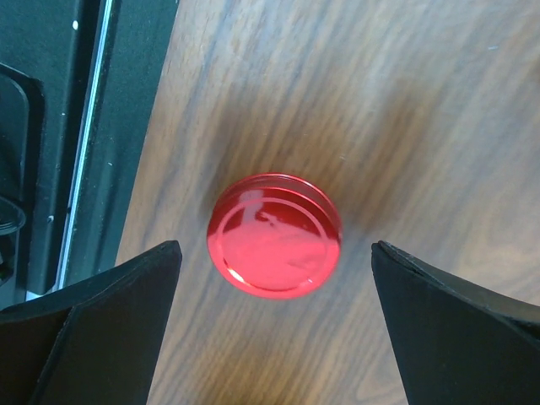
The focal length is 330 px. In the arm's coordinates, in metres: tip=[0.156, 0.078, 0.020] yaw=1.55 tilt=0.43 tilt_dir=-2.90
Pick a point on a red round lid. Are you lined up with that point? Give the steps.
Red round lid: pixel (274, 228)
Spot straight below the gripper: (273, 247)
Error right in the picture: about 0.001 m
Error up in the picture: about 0.011 m
Picture right, in the arm's axes = (cos(yaw), sin(yaw)) = (cos(1.55), sin(1.55)) = (0.021, 1.000)
Picture up, in the arm's axes = (-sin(yaw), cos(yaw)) = (-1.000, 0.021)
Move = error right * picture right + error up * picture up = 0.001 * (0.021, 1.000) + 0.011 * (-1.000, 0.021) = (-0.011, 0.001) m
Goal = tip + move = (0.156, 0.078) + (-0.011, 0.001) = (0.145, 0.079) m
Distance to move = sqrt((-0.011)^2 + 0.001^2) = 0.011 m
Lined up (within 0.02 m)? 0.011 < 0.02, so yes
